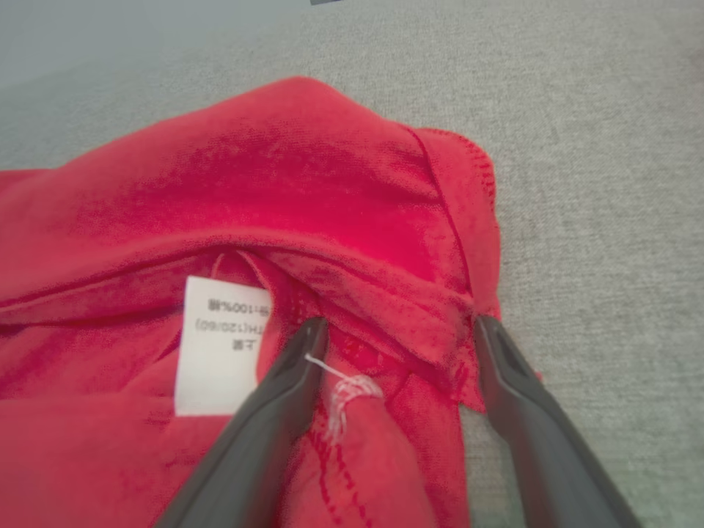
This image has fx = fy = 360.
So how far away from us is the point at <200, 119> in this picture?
10.9 centimetres
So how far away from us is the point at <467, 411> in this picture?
8.5 centimetres
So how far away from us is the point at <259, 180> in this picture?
10.6 centimetres
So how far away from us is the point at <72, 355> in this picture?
11.7 centimetres
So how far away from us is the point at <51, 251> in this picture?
12.4 centimetres
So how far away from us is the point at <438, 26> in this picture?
20.3 centimetres
